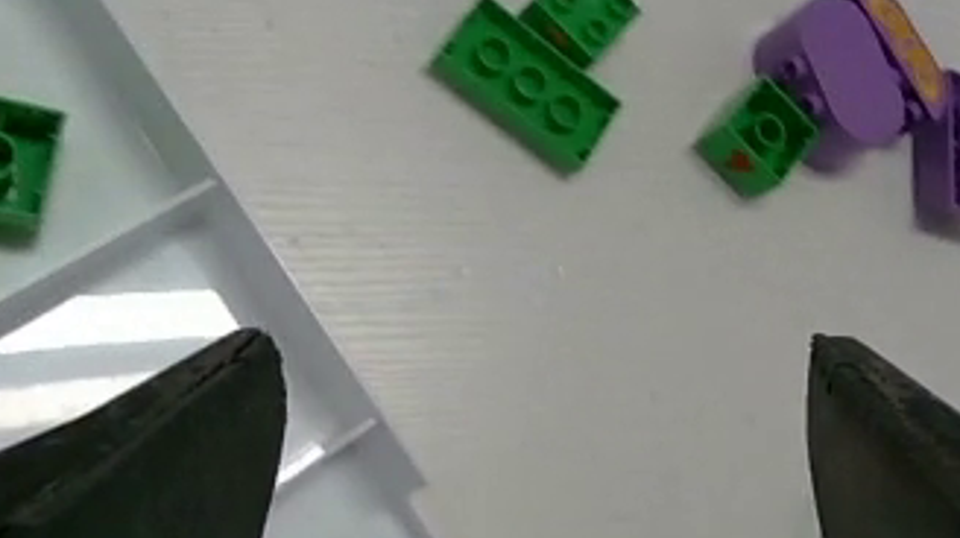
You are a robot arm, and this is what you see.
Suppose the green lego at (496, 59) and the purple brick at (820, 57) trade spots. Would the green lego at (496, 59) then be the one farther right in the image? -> Yes.
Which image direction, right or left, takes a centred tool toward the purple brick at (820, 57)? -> Right.
